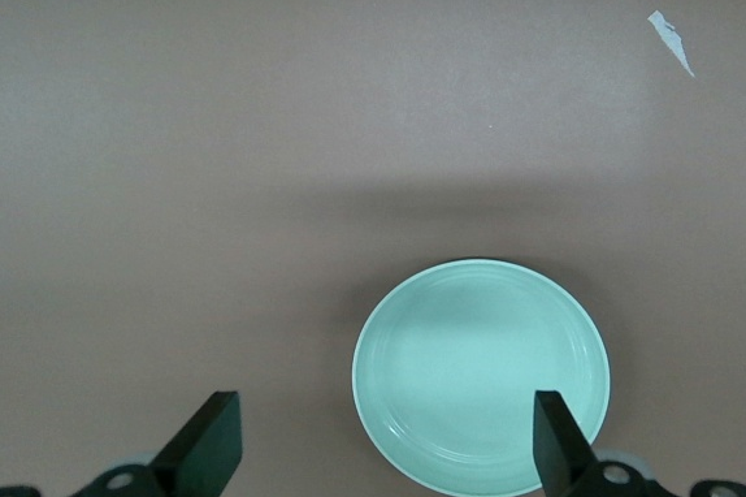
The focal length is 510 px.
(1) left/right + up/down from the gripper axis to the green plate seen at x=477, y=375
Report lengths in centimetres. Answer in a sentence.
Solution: The in-plane displacement from the gripper axis to the green plate seen at x=477, y=375 amounts to 5.7 cm to the right and 9.1 cm down.
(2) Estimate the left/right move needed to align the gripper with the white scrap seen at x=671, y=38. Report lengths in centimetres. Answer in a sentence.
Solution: The horizontal offset in the image from the tool tip to the white scrap seen at x=671, y=38 is 19.1 cm to the right.
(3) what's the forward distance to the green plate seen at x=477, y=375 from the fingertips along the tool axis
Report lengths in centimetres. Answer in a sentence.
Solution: Measured along the approach axis, the fingertips are short of the green plate seen at x=477, y=375 by 23.8 cm.
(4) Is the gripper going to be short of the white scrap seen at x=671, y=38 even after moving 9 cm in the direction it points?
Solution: Yes
